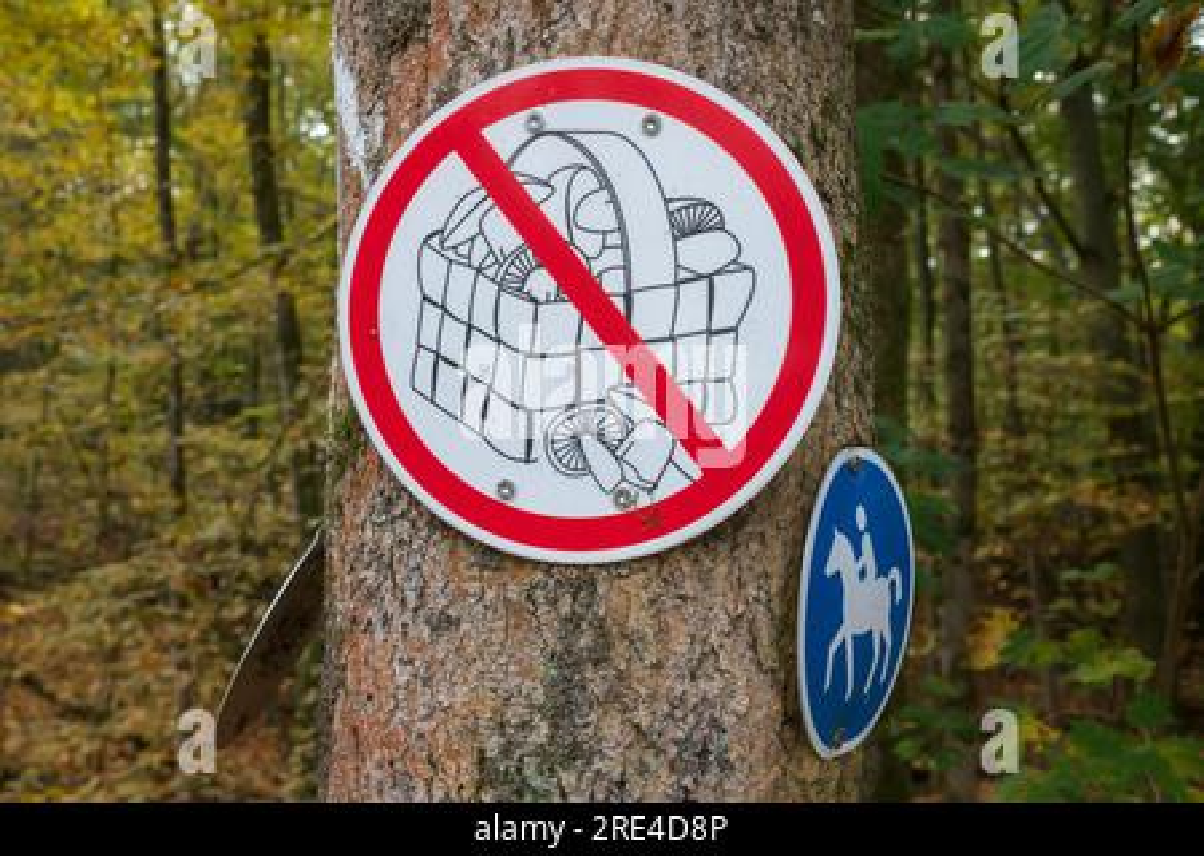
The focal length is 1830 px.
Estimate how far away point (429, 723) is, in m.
1.458
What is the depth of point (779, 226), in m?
1.464
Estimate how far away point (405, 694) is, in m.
1.470
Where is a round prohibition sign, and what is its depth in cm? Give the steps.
Pixel: (597, 311)
Edge pixels: (469, 92), (721, 520)
Size in the image = sqrt((721 - 469)**2 + (520 - 92)**2) = 497 px
Actual size ~ 39.8 cm
Depth = focal length * actual size / size in the image = 1830 * 39.8 / 497 = 146.5 cm
